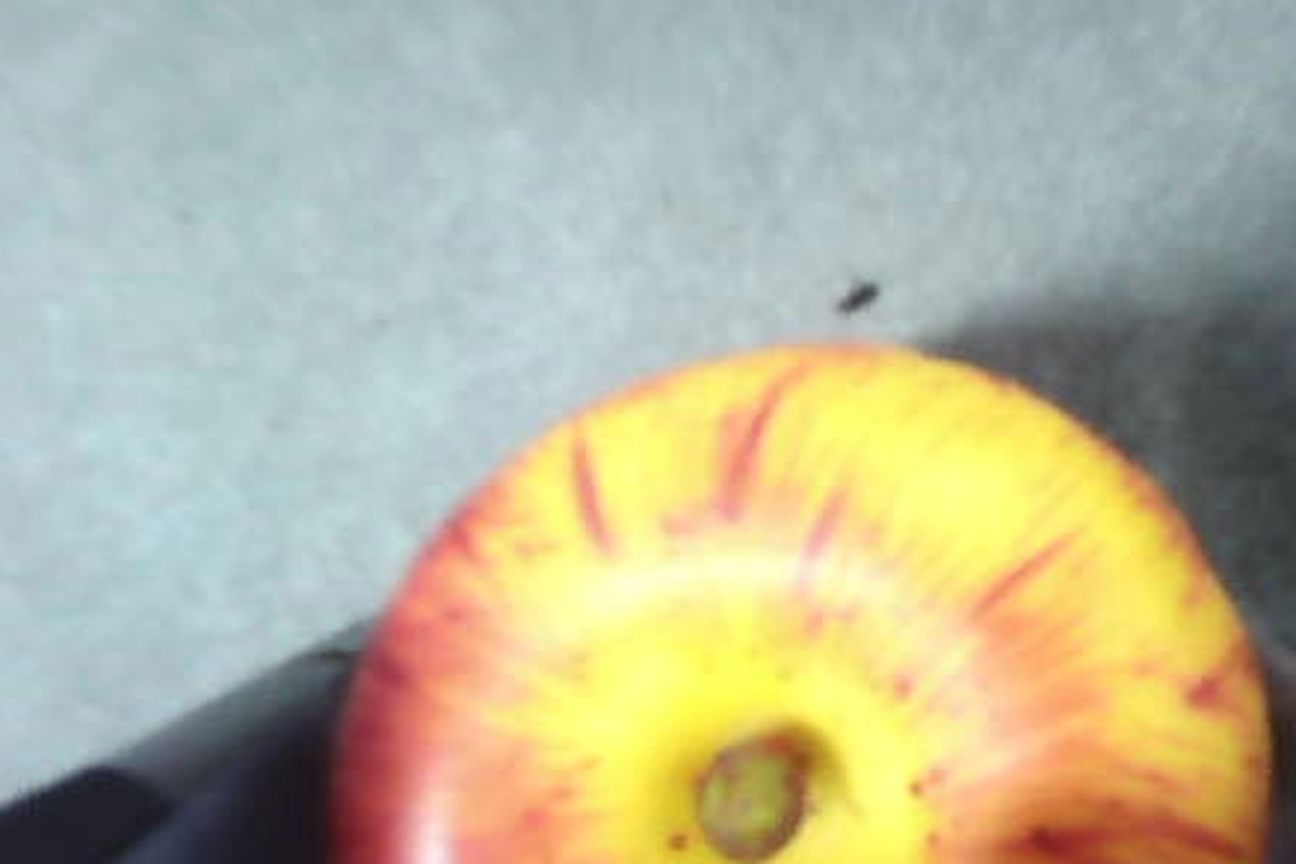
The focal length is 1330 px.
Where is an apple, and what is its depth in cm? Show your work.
Position in the image: (815, 673)
Edge pixels: (344, 723), (1264, 723)
Apparent span = 1264 − 344 = 920 px
Actual span ≈ 6.2 cm
Distance from the camera = focal length × actual span ÷ apparent span = 1330 × 6.2 ÷ 920 = 9.0 cm
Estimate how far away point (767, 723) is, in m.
0.084
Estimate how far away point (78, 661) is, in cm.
15.0
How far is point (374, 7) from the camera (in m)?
0.153
